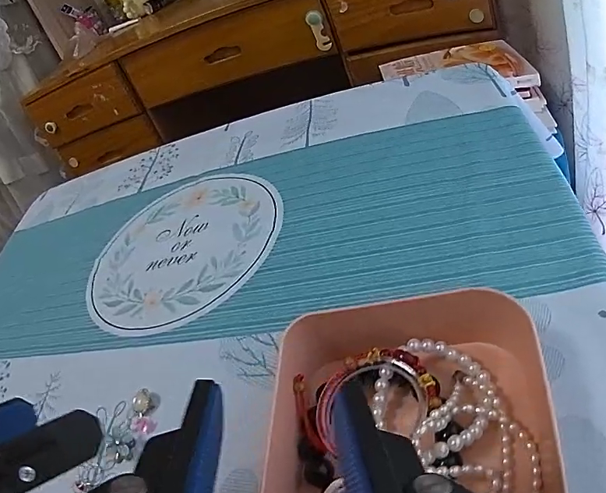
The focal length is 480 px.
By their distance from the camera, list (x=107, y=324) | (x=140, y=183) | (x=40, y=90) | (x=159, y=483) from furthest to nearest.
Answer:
(x=40, y=90), (x=140, y=183), (x=107, y=324), (x=159, y=483)

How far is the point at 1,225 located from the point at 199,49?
84.7 cm

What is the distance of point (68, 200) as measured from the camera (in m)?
0.606

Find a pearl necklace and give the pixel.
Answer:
(470, 408)

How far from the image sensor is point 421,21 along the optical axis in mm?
871

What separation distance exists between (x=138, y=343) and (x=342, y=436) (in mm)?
283

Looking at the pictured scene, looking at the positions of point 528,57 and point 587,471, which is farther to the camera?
point 528,57

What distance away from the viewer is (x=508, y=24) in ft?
2.812

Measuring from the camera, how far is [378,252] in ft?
1.100

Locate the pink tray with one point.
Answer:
(523, 368)

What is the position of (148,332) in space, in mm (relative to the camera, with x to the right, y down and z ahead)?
(-120, 66, 352)

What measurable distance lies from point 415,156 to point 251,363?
0.229 meters

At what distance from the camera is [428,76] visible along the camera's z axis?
51.2cm

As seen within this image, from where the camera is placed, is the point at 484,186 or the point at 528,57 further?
the point at 528,57

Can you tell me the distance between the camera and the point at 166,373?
316 millimetres

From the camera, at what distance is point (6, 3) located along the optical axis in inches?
42.53

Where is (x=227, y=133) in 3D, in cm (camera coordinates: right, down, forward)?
(-9.0, -13.9, 56.7)

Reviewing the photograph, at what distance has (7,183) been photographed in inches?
45.61

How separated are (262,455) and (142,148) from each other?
1076 mm
